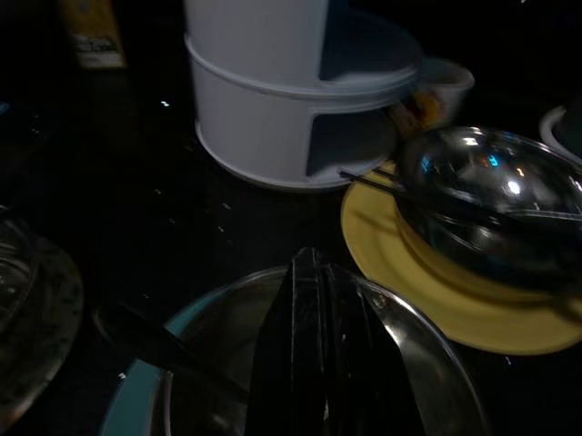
- camera to the spot at [227, 295] longer than camera to the spot at [513, 406]? (Y/N)
- N.
- What distance is the spot at [538, 220] from the camera at?
- Roughly 29.1 cm.
- Please determine whether the spot at [378, 173] is closer to the camera than the spot at [545, 305]. (Y/N)
- N.
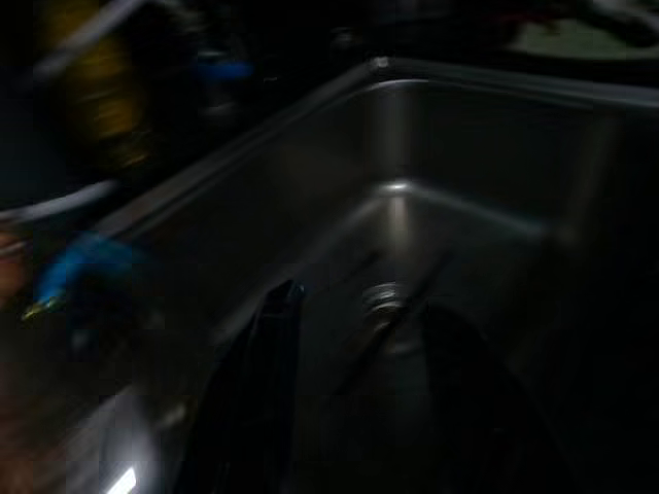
- camera to the spot at [381, 161] longer than camera to the spot at [308, 131]? (Y/N)
- Y.
- What distance is the spot at [205, 216] from the camera at?
- Roughly 45.6 cm.
- Please determine whether the spot at [37, 186] is closer to the camera than the spot at [530, 77]. (Y/N)
- Y.
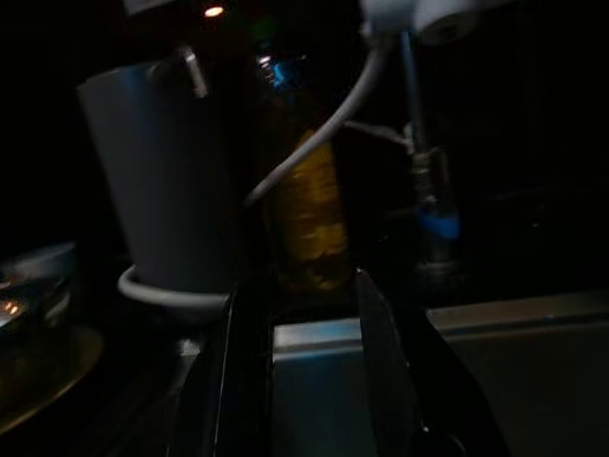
- camera to the spot at [156, 395] longer than camera to the spot at [24, 265]? (Y/N)
- N.
- What distance is the spot at [272, 269] from the camera at?
- Roughly 49.9 cm.
- Please determine whether the spot at [7, 396] is closer to the camera than the spot at [213, 250]. (Y/N)
- Y.
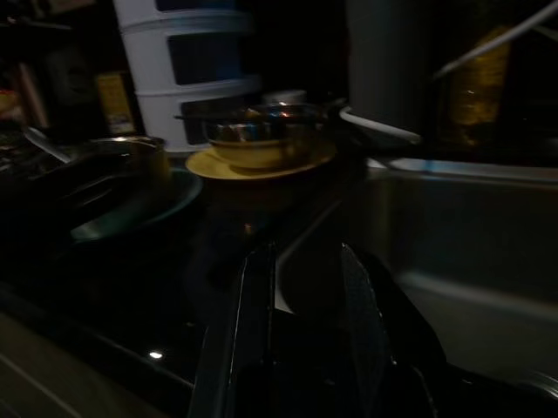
- camera to the spot at [366, 338] longer than camera to the spot at [112, 336]? (Y/N)
- N.
- What distance is the spot at [209, 224] from the camera at?
- Roughly 36.0 cm.
- Please determine whether the spot at [438, 275] is closer to the camera than the spot at [377, 352]. (Y/N)
- N.
